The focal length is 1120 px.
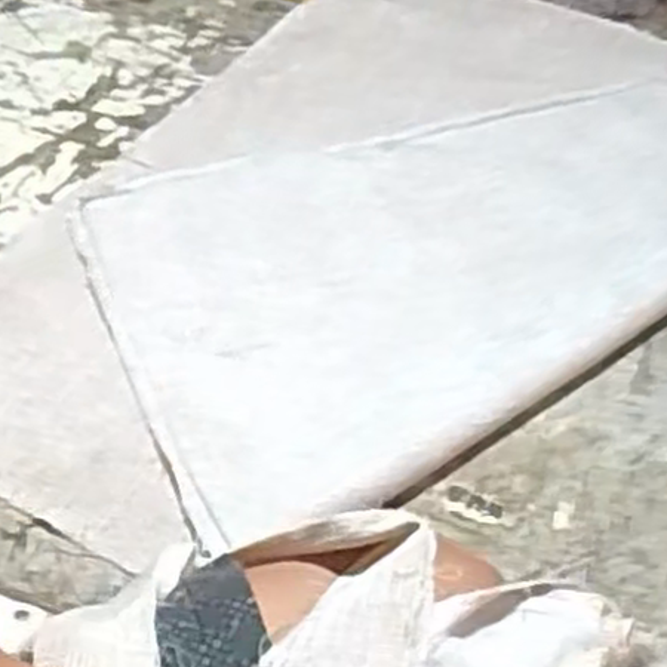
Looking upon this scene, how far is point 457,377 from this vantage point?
72.3 centimetres

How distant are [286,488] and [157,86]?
1.495 ft

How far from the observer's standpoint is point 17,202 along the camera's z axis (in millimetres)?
870

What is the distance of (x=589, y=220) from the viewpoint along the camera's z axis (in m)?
0.850

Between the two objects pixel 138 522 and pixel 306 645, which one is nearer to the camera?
pixel 306 645

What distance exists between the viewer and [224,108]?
969mm

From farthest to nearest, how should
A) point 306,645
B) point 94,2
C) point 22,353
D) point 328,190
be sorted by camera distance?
point 94,2 > point 328,190 > point 22,353 > point 306,645

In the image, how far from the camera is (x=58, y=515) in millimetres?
654

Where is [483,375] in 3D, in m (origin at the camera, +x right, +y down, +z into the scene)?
(0.096, 0.028, 0.720)

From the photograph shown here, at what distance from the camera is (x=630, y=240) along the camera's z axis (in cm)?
83.0

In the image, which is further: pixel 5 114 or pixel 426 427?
pixel 5 114

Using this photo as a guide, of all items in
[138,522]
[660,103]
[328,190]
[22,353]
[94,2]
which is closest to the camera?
[138,522]

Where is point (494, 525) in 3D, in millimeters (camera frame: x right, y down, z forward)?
(96, 115, 660)

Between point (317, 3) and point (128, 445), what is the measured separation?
0.568m

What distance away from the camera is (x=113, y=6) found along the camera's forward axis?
3.557 feet

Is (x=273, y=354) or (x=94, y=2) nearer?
(x=273, y=354)

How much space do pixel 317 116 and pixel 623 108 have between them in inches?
10.13

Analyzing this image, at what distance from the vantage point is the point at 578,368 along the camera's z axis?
2.416 ft

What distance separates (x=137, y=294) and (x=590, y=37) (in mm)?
518

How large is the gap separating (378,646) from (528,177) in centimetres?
56.4

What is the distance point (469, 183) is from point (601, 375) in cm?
21.1

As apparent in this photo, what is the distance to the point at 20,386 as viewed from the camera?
0.730m

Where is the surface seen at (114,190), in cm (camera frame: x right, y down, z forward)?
(-16.9, -10.9, 88.1)
